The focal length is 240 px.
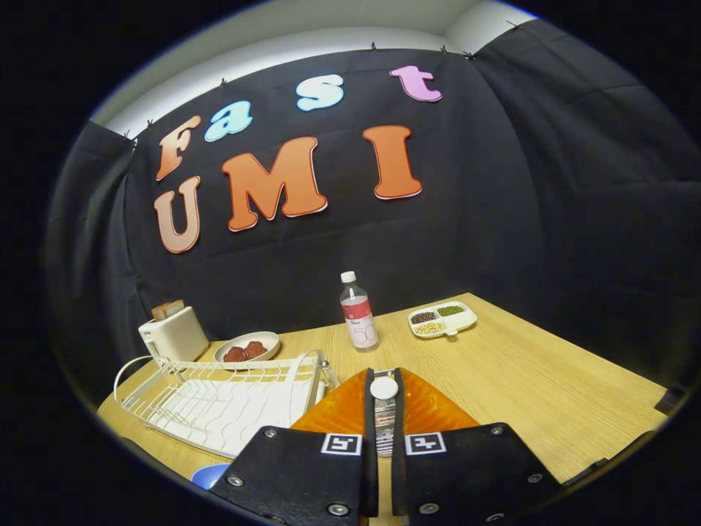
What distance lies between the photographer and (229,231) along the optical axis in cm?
73.1

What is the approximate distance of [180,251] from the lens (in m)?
0.746

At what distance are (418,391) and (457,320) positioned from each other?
16.05 inches

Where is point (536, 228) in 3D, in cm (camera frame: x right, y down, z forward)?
(65.7, -15.4, 66.1)

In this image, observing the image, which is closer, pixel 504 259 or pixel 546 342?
pixel 546 342

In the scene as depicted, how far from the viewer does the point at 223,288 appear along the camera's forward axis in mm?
748

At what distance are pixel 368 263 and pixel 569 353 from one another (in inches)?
23.32

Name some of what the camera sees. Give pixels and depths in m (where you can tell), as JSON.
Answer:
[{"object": "orange plate", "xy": [430, 410], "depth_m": 0.086}, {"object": "white spoon", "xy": [383, 389]}]

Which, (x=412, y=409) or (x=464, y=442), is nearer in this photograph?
(x=464, y=442)

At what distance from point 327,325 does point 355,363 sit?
325 millimetres

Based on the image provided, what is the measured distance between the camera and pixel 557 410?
14.8 centimetres

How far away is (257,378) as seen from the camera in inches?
16.22

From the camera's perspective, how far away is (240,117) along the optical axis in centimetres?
70.3

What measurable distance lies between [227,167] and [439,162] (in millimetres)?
734

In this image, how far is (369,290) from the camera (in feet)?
2.386

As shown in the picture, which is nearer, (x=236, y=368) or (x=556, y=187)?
(x=236, y=368)

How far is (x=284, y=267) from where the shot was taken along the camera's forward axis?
28.82 inches

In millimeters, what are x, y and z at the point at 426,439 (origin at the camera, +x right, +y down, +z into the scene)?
(24, 72, 59)
